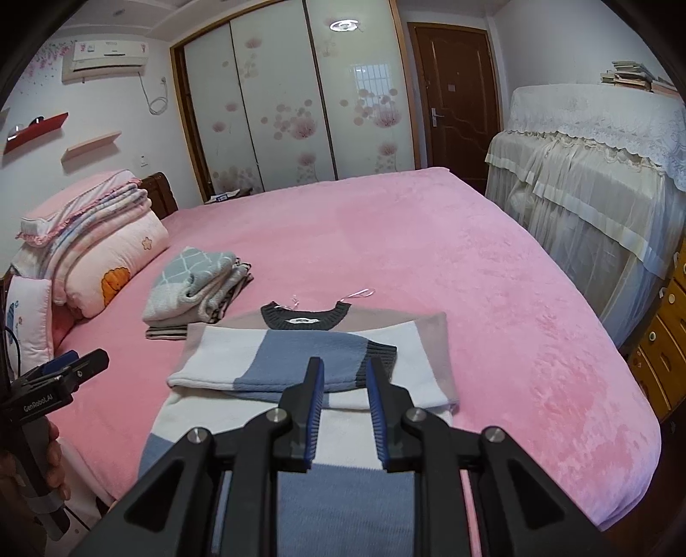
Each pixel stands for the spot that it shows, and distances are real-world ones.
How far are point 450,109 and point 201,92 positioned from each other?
2.542 meters

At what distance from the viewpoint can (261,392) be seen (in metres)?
0.349

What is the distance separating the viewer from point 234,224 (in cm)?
117.8

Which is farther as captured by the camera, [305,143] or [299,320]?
[305,143]

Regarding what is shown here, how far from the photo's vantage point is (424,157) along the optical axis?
2204 mm

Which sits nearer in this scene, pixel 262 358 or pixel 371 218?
pixel 262 358

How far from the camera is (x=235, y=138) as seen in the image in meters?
1.985

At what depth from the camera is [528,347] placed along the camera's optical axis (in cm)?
33.4

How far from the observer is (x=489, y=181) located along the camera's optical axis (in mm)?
1652

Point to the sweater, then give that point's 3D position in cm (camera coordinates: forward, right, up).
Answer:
(286, 355), at (40.5, -9.3, -9.5)

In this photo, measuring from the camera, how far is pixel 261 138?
1.974 meters

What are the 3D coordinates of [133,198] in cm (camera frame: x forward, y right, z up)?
(83.1, -93.9, 43.6)

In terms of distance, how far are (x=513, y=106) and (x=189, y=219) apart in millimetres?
2472

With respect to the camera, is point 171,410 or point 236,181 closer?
point 171,410

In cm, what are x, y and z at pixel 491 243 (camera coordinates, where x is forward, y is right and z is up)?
(59.2, 37.9, 13.6)

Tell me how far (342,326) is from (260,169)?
2247 millimetres

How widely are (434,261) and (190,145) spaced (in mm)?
2646

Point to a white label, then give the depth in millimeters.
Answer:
(299, 320), 482 millimeters

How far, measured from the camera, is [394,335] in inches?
16.09
